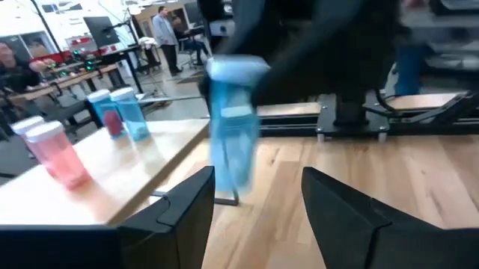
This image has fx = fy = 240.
Input: Shifting the white ribbed cap at pixel (43,131) which way, left or right in the camera view, would widen the horizontal gap between it and the blue bottle at pixel (123,98)?
Output: Left.
Input: Tapping the white ribbed cap at pixel (43,131) on its left edge sends it which way, away from the centre or toward the centre of the image?
Output: Toward the centre.
Input: Sorting detections by x ascending, would the pink bottle at pixel (55,154) come before or after an object sitting exactly at the image centre?
Output: Before.
Input: Sorting by position in the frame with the highest in the image listed first, which of the pink bottle at pixel (55,154) or the blue bottle at pixel (123,98) comes first?
Output: The blue bottle.
Input: Reading the camera's view from left to right, is the gripper reached before the pink bottle at pixel (55,154)?
Output: No.
